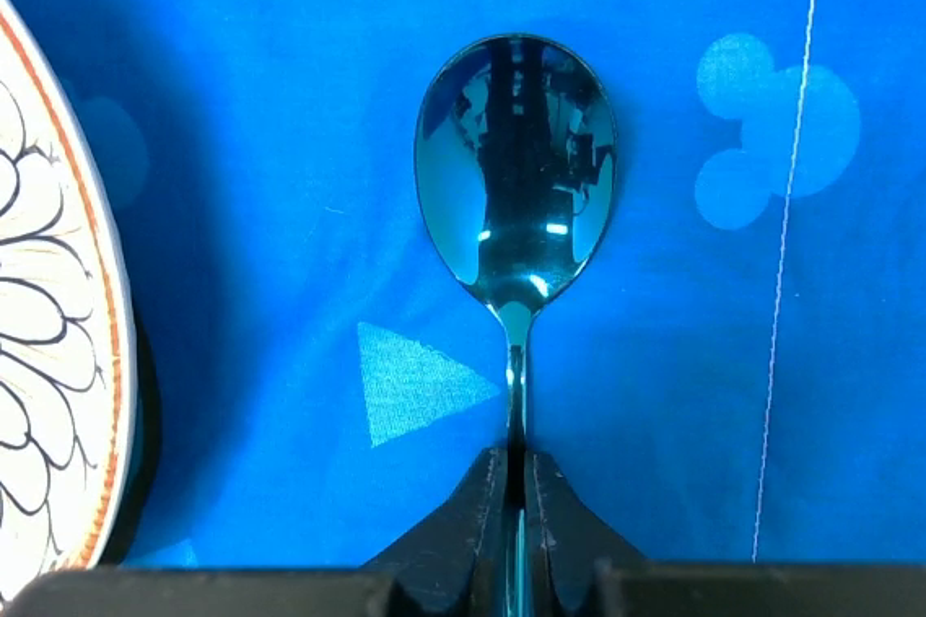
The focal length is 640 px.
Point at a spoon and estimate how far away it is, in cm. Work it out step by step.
Pixel: (515, 131)
Opposite edges: (515, 35), (515, 481)
Span in pixels = 481 − 35 = 446 px
Actual span ≈ 9.1 cm
Distance from the camera = focal length × actual span ÷ span in pixels = 640 × 9.1 ÷ 446 = 13.1 cm
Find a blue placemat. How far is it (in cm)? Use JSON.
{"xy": [765, 367], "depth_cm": 13.3}
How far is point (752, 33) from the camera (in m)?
0.120
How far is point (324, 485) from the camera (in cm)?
15.6
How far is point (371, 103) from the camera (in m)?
0.134
